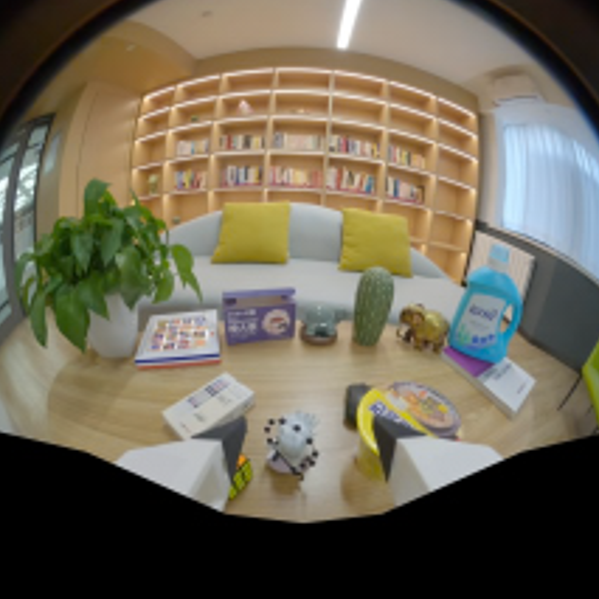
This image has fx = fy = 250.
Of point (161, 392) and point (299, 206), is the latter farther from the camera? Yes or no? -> yes
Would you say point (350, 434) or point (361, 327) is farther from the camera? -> point (361, 327)
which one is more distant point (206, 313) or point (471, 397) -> point (206, 313)
